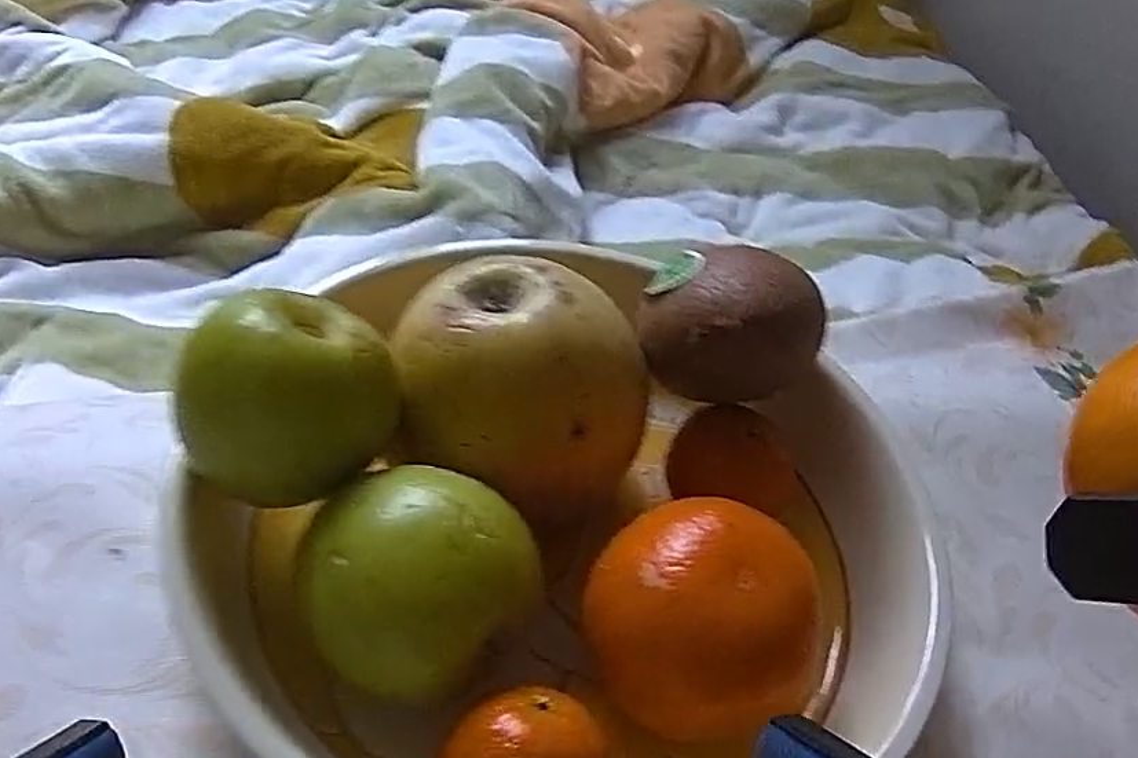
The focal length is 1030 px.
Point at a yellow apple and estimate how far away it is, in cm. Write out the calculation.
Position in the image: (519, 391)
Edge pixels: (403, 310), (638, 446)
Span in pixels = √((638 - 403)² + (446 - 310)²) = 272 px
Physical span ≈ 6.4 cm
Distance from the camera = focal length × physical span / span in pixels = 1030 × 6.4 / 272 = 24.2 cm
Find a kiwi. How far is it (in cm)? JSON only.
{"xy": [728, 343], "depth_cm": 24.0}
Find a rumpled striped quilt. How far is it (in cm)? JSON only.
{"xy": [24, 116], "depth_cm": 64.0}
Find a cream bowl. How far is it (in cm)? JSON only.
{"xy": [899, 500], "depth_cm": 25.0}
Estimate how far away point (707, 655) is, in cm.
20.3
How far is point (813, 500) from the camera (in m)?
0.27
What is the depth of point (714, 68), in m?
0.78
